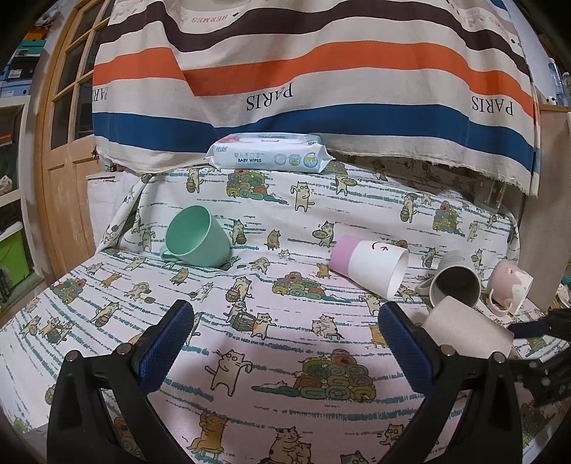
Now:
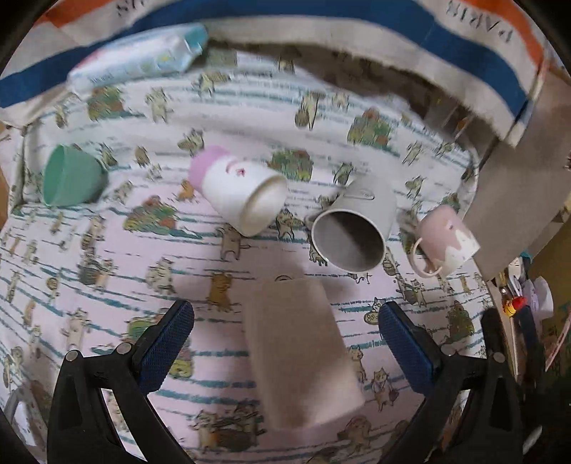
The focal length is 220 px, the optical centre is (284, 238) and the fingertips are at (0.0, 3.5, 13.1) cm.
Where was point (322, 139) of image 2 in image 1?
[417, 229]
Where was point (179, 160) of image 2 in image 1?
[307, 248]
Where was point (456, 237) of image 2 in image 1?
[517, 276]
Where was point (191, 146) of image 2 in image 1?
[323, 236]
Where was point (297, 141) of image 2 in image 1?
[400, 233]
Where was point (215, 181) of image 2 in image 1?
[363, 256]
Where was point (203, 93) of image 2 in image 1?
[339, 192]
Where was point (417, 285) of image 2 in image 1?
[498, 322]
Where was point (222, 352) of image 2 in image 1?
[396, 375]
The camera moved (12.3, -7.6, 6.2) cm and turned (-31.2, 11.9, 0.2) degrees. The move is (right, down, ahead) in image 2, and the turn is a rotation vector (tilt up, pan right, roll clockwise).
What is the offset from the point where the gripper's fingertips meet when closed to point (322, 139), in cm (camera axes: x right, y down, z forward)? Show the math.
Same point in image 1: (417, 229)
Lens distortion: too large to triangulate
Estimated depth ≈ 28.4 cm
Right of the camera ≈ 5.4 cm
Down from the camera ≈ -14.0 cm
Offset = (right, down, depth) - fingertips = (5.4, -14.0, 28.4) - (0.0, 3.5, 13.1) = (5.4, -17.5, 15.3) cm
Would closing now pinch that exact spot? no
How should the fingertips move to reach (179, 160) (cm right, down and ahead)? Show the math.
Same point in image 1: (307, 248)
Lens distortion: too large to triangulate
Estimated depth ≈ 28.7 cm
Right of the camera ≈ -15.7 cm
Down from the camera ≈ -11.6 cm
Offset = (right, down, depth) - fingertips = (-15.7, -11.6, 28.7) - (0.0, 3.5, 13.1) = (-15.7, -15.1, 15.6) cm
Would closing now pinch that exact spot? no
